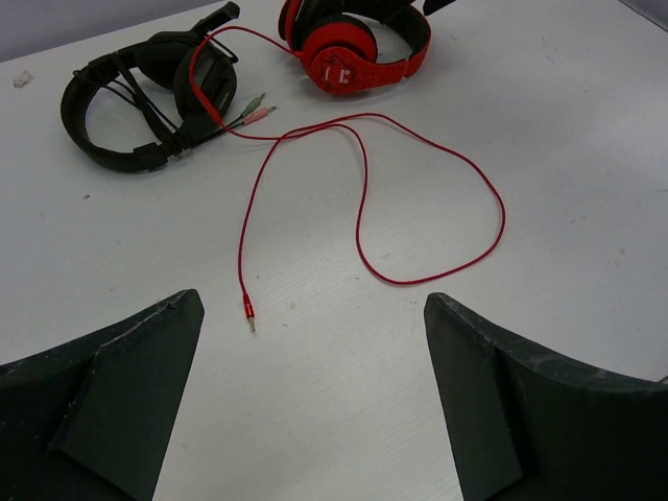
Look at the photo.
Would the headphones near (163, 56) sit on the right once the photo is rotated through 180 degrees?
Yes
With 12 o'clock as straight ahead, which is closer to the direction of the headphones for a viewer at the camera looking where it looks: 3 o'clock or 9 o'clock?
9 o'clock
